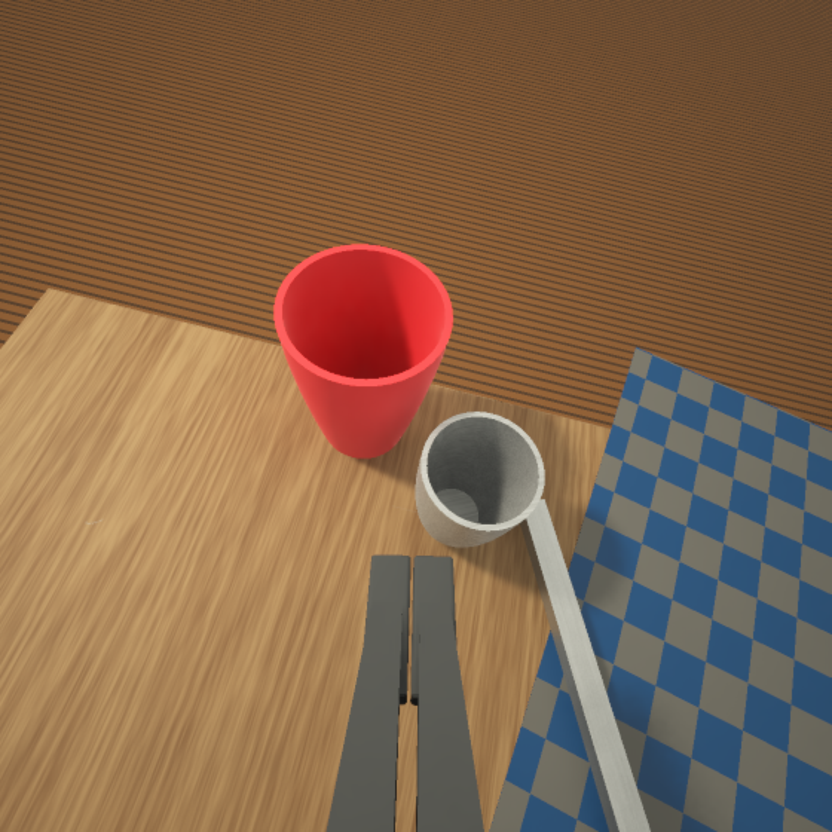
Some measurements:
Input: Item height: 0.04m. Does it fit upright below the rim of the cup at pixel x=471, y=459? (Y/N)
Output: Y
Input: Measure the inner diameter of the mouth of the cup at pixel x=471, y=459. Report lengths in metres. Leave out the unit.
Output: 0.05
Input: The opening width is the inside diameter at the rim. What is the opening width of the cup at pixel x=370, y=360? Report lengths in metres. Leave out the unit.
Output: 0.07
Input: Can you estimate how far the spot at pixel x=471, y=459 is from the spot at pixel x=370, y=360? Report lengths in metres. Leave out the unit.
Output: 0.08
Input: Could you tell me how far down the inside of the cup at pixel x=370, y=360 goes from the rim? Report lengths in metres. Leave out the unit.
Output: 0.10
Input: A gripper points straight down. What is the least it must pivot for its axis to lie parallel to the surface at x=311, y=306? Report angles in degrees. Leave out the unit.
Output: 4
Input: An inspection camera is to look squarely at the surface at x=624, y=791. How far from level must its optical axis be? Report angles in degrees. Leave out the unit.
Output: 90
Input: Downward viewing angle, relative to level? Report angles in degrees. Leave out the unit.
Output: 63
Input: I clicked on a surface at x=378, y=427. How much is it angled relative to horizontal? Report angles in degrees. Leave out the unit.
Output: 84
